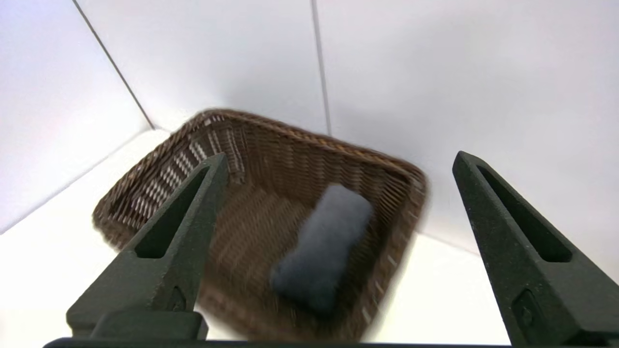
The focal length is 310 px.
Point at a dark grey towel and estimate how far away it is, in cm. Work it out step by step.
Pixel: (306, 274)
Endpoints: (297, 301), (350, 190)
Size in pixels = sqrt((350 - 297)**2 + (301 - 190)**2) = 123 px
Physical size ~ 12.1 cm
Depth = focal length * physical size / size in pixels = 310 * 12.1 / 123 = 30.5 cm
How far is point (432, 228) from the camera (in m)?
0.360
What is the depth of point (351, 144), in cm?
33.1
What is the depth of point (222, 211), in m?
0.415
